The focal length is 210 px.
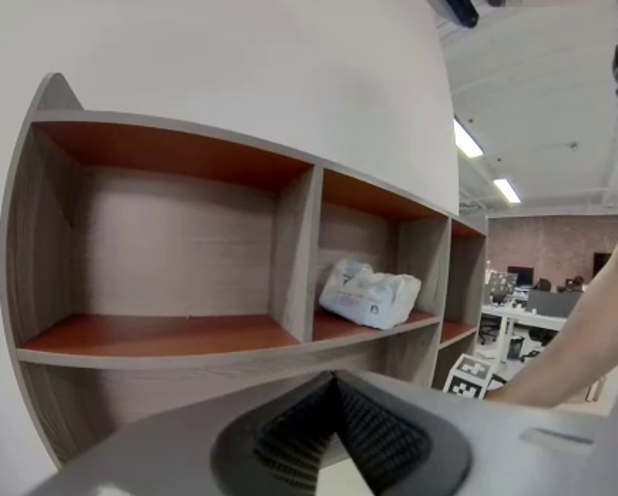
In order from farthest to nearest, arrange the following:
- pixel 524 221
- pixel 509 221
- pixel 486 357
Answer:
pixel 509 221 → pixel 524 221 → pixel 486 357

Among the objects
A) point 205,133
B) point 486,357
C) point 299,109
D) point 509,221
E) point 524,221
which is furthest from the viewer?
point 509,221

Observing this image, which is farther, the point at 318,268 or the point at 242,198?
the point at 318,268

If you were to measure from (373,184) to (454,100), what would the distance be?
8.036 ft

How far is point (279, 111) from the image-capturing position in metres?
0.346

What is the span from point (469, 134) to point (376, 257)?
210.2 cm

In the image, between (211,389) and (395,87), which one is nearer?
(211,389)

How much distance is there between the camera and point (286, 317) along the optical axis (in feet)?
0.873

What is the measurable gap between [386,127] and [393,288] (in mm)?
400

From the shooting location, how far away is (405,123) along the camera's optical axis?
0.508 metres

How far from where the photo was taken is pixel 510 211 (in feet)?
11.893

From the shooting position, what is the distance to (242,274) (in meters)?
0.320

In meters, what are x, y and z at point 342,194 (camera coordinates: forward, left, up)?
(0.335, -0.052, 0.085)

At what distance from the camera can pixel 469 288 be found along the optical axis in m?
0.527

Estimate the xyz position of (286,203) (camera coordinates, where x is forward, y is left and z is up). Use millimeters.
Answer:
(299, 31, 63)

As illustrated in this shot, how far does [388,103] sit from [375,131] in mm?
119

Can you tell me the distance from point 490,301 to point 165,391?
2977 millimetres

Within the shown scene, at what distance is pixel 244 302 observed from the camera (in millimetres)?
318

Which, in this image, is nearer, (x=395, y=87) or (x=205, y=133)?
(x=205, y=133)

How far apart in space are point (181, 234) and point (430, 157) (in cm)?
65.6

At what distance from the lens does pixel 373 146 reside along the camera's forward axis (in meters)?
0.447

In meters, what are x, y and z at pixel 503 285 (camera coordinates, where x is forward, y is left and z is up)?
(1.965, -2.327, -0.402)

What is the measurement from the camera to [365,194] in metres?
0.321
